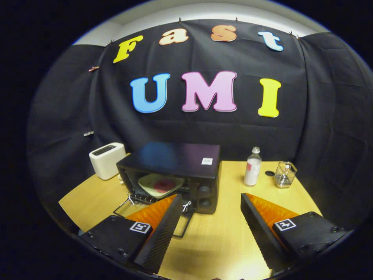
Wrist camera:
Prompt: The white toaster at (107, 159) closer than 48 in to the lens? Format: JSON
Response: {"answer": true}

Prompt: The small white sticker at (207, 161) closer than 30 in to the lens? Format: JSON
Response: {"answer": true}

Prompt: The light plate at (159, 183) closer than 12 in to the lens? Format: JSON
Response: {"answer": false}

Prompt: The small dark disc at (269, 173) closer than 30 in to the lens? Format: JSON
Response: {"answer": true}

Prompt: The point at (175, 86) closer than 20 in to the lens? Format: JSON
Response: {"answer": false}

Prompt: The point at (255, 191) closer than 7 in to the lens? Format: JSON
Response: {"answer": false}

